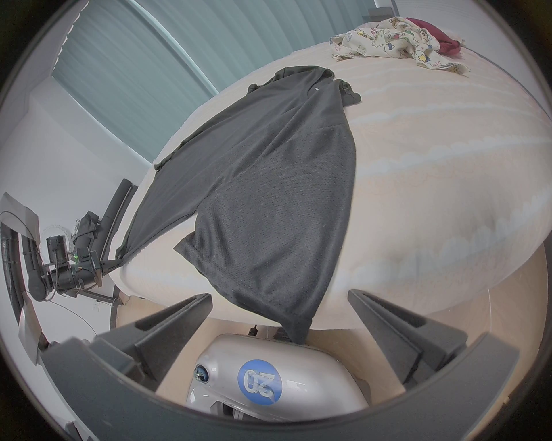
Check which of the surface at <341, 150> and the surface at <237, 153> is farther from the camera. Format: JSON
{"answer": "surface at <237, 153>"}
The surface at <243, 270> is how far from the camera? Use centimeters. Format: JSON
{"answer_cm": 11.4}
Need depth of the surface at <325, 203> from the camera. Use centimeters. Format: JSON
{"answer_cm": 10.5}
Depth to the surface at <324, 145>, please. Use centimeters. Format: JSON
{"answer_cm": 12.3}
which one closer to camera, the surface at <331, 266> or the surface at <285, 200>? Format: JSON
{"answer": "surface at <331, 266>"}
In the actual world, the surface at <237, 153> is how far from the surface at <324, 145>? Use centimeters. Format: JSON
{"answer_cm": 12.3}
